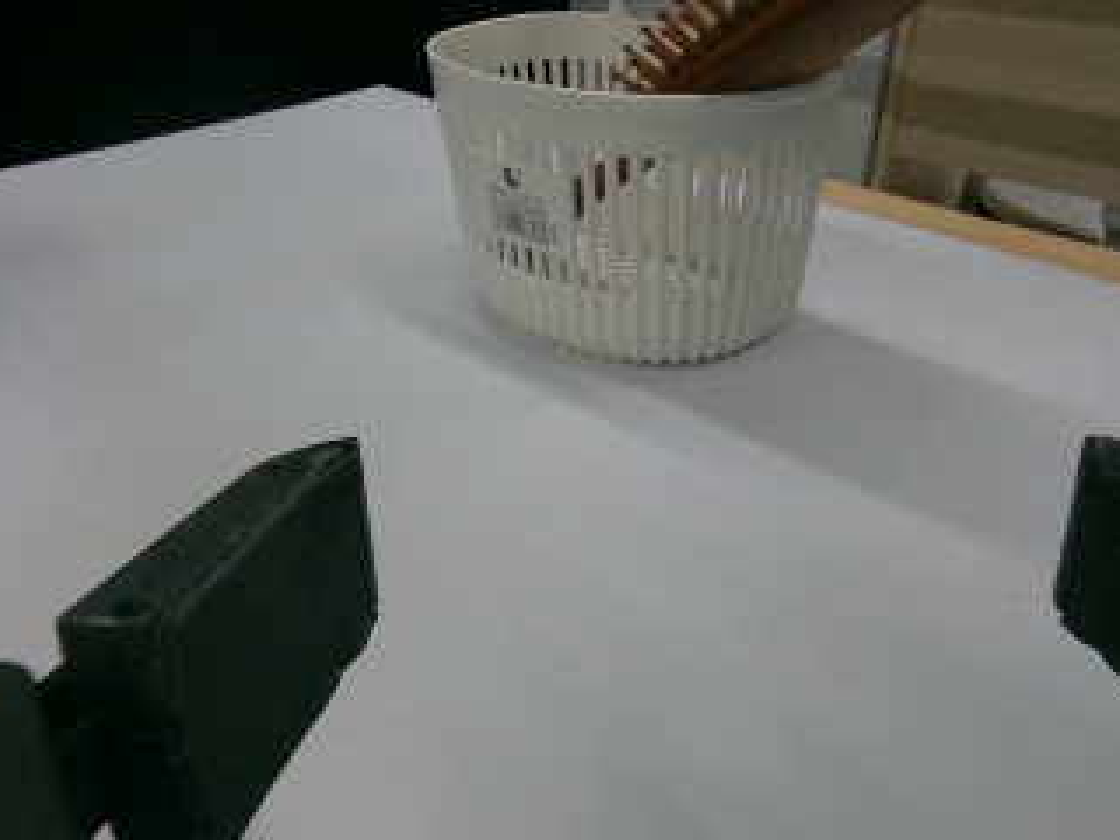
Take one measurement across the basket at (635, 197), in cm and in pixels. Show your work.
Actual size ≈ 13.8 cm
Edge pixels: (450, 152), (815, 222)
Size in pixels = √((815 - 450)² + (222 - 152)²) = 372 px
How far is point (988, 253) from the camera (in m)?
0.379
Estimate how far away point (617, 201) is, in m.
0.248
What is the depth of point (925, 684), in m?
0.182
